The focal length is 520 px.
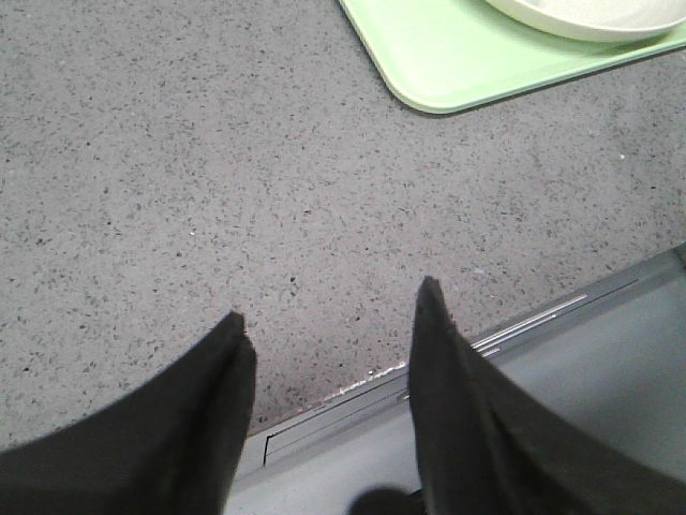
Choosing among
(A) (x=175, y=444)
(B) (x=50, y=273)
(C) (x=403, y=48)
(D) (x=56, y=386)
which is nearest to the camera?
(A) (x=175, y=444)

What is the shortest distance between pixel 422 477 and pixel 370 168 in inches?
8.80

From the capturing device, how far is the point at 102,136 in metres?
0.301

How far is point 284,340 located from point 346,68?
0.614 feet

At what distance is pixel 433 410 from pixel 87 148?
10.35 inches

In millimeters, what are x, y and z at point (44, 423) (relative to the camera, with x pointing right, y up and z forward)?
(-131, -83, 232)

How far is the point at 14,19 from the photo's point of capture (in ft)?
1.082

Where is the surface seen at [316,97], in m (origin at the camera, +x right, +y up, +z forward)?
(-0.017, 0.087, 0.335)

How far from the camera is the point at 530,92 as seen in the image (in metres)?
0.362

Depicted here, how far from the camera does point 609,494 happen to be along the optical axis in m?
0.061

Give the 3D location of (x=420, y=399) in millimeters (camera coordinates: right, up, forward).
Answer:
(17, -37, 117)

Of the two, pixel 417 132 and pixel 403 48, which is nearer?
pixel 417 132

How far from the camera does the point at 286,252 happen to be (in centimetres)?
28.4

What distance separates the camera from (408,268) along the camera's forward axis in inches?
11.40

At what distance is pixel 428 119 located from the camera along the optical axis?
0.339 metres

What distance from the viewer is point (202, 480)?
87 mm

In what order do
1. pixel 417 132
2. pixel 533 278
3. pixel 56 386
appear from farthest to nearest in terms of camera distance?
pixel 417 132, pixel 533 278, pixel 56 386

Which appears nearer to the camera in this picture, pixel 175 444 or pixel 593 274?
pixel 175 444

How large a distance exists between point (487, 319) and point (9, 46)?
324 millimetres

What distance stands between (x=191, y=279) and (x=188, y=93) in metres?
0.122

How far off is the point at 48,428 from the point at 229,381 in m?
0.179

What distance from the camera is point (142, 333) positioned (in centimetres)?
25.5

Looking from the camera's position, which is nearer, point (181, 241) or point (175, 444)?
point (175, 444)
